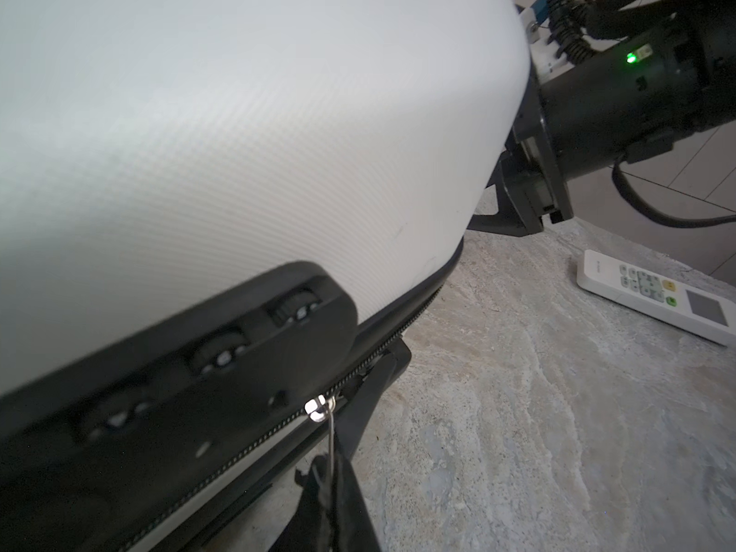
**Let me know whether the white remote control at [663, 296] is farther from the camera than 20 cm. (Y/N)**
Y

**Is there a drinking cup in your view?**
No, there isn't.

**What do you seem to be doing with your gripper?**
I seem to be pulling the zipper on a hard-shell case.

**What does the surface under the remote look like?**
It has a grey and beige, stone-like pattern with pale streaks.

